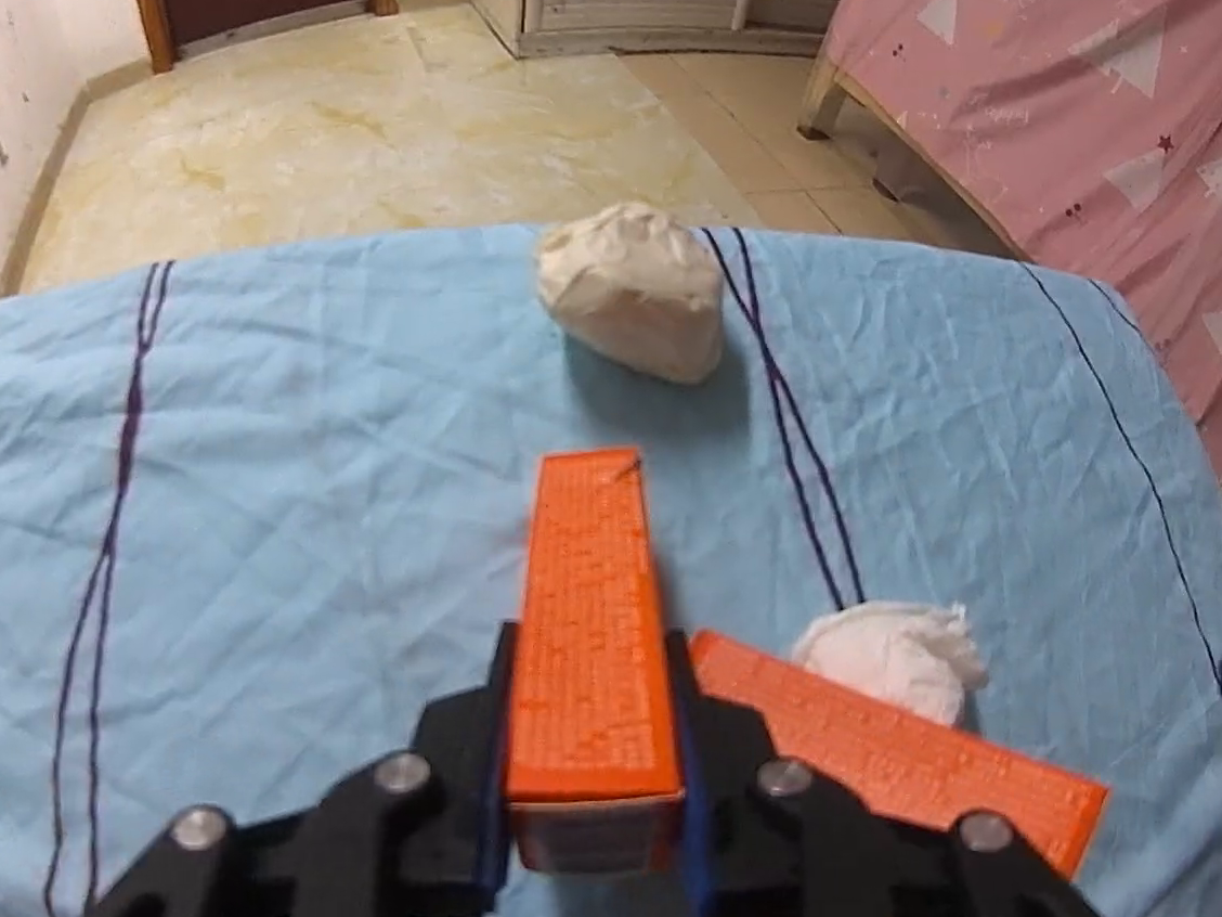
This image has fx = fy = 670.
**Question:** In image terms, which way, right or left, should the gripper shift to go from the crumpled white tissue over to the beige paper wad?
**Answer:** left

**Question:** If rows were numbered upward starting from the bottom edge, which of the beige paper wad or the crumpled white tissue would be in a lower-numbered row?
**Answer:** the crumpled white tissue

**Question:** Turning the picture 90 degrees anticlockwise into portrait, which half would hold the crumpled white tissue, the bottom or top?
**Answer:** top

